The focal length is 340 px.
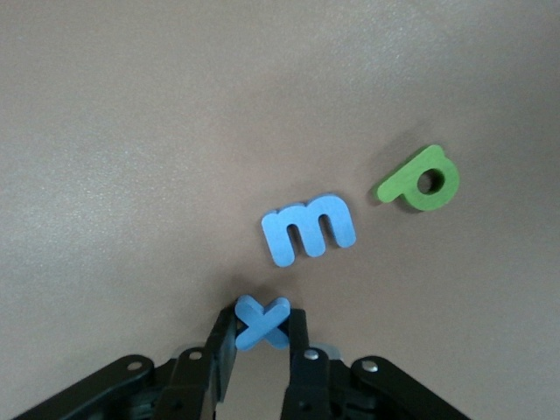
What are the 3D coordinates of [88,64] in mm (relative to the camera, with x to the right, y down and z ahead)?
(-78, -60, 134)

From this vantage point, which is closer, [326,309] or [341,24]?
[341,24]

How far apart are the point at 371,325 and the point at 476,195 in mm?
75

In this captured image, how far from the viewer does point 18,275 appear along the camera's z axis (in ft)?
0.490

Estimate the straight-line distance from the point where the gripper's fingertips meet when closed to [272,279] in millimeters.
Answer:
35

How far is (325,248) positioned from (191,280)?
62 millimetres

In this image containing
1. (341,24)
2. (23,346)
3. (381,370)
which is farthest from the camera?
(23,346)

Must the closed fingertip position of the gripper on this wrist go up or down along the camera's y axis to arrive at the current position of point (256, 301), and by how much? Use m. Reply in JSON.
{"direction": "up", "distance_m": 0.023}

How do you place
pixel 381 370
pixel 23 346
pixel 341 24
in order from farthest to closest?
pixel 23 346 > pixel 341 24 > pixel 381 370

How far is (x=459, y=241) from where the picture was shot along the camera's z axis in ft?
0.499

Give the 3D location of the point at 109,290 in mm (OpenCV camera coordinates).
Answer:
(-78, 35, 152)

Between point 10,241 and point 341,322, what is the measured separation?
0.151 metres

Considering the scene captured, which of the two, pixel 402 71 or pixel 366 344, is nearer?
pixel 402 71

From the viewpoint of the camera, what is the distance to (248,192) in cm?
14.6

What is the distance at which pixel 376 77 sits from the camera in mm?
138

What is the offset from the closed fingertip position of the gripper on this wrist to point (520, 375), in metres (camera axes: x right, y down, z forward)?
(0.127, 0.017, 0.001)

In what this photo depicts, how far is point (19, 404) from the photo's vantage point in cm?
16.1

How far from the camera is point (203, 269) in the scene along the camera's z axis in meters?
0.152

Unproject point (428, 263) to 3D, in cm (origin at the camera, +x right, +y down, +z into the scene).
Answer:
(6.6, 2.3, 15.4)

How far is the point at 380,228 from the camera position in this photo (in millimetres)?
150

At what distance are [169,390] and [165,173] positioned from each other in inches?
3.34

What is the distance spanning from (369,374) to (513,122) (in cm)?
12.0

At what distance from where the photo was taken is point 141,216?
146 mm

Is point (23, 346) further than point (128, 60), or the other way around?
point (23, 346)

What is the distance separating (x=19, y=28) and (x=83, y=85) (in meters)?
0.030

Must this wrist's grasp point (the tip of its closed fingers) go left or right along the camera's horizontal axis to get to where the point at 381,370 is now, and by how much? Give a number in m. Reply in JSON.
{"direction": "right", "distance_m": 0.041}

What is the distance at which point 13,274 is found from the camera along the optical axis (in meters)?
0.149
